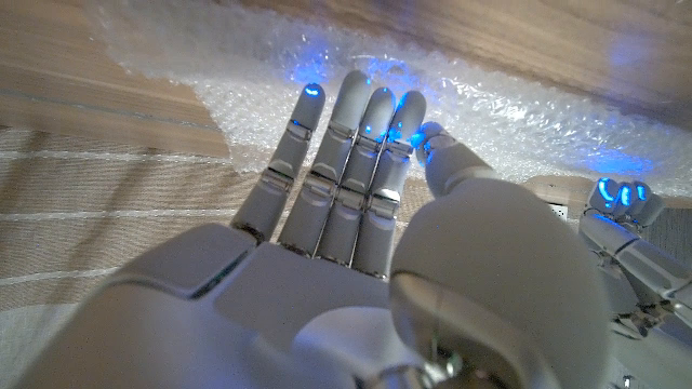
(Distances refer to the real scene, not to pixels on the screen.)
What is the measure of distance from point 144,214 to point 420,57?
0.607 metres

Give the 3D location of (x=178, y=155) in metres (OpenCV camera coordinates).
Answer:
(-0.366, -0.095, 0.513)

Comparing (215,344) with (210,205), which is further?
(210,205)

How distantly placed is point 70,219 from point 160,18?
1.919 ft

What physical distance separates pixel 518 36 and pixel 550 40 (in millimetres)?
13

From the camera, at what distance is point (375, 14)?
0.094 metres

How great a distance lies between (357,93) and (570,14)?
81 mm

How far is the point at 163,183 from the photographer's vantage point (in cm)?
50.7

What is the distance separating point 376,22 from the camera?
9.8cm

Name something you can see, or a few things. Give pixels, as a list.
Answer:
- bubble wrap [519, 108]

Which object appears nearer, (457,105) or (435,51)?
(435,51)

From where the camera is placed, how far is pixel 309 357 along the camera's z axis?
0.051 m

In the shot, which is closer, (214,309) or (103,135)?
(214,309)

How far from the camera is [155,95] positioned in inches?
8.12

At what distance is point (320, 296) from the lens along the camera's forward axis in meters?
0.063

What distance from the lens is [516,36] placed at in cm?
9.8

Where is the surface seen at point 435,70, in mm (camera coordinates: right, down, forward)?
(44, -63, 123)

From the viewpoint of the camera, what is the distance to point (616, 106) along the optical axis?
0.137 m
